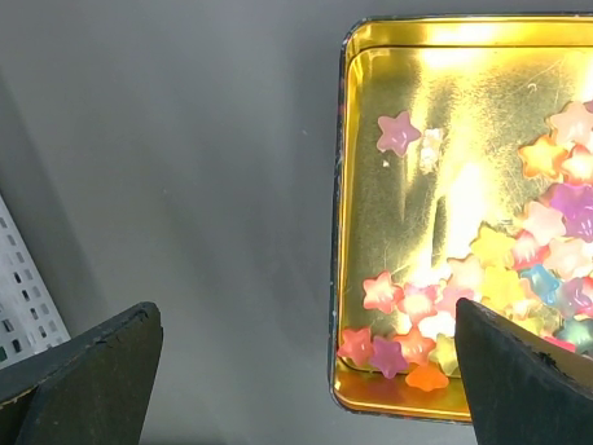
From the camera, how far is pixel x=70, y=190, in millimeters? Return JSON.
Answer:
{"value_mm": 292}
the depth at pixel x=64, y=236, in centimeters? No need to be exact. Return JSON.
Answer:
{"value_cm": 30}
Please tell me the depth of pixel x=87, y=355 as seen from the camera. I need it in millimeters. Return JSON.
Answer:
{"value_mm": 101}
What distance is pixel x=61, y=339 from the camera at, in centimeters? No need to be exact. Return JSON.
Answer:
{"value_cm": 28}
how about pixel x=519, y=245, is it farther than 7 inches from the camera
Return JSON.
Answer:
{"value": true}
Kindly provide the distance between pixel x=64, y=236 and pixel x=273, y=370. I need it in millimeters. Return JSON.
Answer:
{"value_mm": 145}
